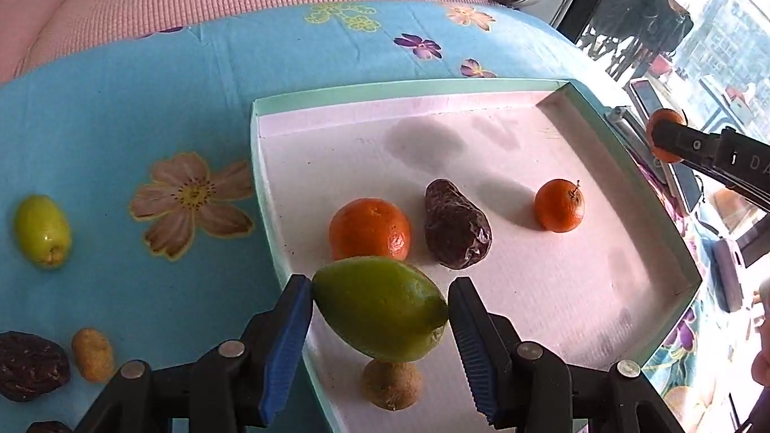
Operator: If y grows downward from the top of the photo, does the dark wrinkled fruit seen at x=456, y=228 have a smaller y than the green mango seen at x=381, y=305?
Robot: yes
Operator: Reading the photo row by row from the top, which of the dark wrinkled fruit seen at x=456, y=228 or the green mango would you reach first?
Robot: the dark wrinkled fruit
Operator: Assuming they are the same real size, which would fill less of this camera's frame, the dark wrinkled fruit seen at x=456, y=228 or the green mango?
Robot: the dark wrinkled fruit
